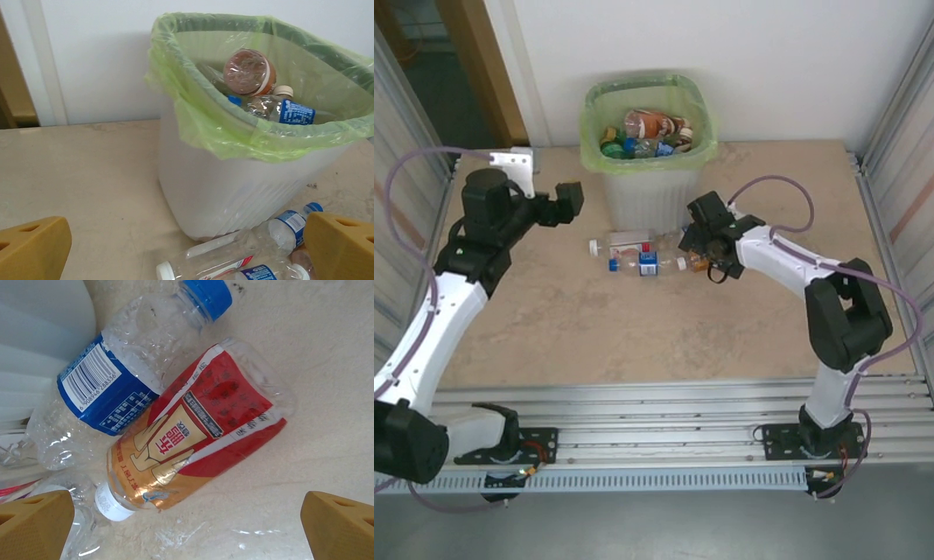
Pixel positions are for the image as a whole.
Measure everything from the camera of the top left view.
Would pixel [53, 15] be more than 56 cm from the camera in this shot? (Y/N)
N.
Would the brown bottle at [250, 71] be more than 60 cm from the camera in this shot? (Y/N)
N.
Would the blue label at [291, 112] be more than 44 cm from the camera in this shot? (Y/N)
N.
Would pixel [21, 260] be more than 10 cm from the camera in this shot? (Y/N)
N.
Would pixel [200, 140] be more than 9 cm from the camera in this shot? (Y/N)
Y.
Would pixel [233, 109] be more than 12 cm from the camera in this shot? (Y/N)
Y.
